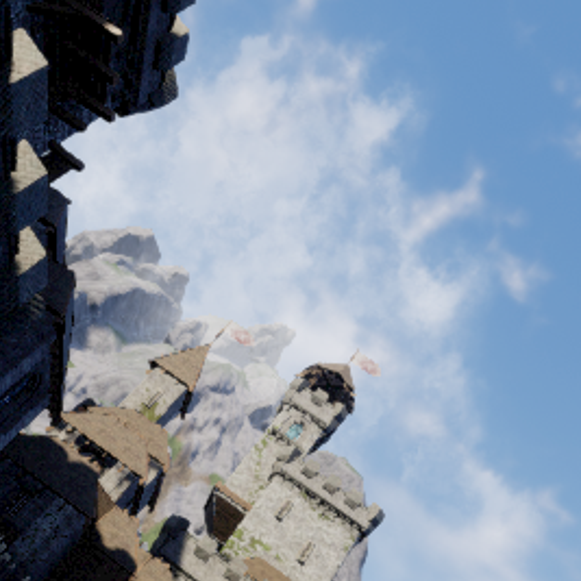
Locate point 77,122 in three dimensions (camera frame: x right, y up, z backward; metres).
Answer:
(-8.29, 6.11, -27.98)

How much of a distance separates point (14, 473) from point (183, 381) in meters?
20.9

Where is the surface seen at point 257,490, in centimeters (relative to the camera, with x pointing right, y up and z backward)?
(-338, -2029, -6692)

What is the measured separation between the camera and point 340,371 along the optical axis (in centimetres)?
7924

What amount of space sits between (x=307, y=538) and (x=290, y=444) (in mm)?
11372

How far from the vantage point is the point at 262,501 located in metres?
63.4

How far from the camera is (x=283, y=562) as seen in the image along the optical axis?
6007 centimetres

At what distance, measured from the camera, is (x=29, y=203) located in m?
18.1

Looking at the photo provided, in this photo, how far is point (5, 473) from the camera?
1269 inches

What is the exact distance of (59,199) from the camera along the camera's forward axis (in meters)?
30.2

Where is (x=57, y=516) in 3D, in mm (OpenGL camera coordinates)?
(-11215, -10926, -31384)

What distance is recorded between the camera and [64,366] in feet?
92.1

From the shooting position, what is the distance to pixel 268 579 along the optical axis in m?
57.4

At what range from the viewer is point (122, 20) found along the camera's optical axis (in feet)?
98.1
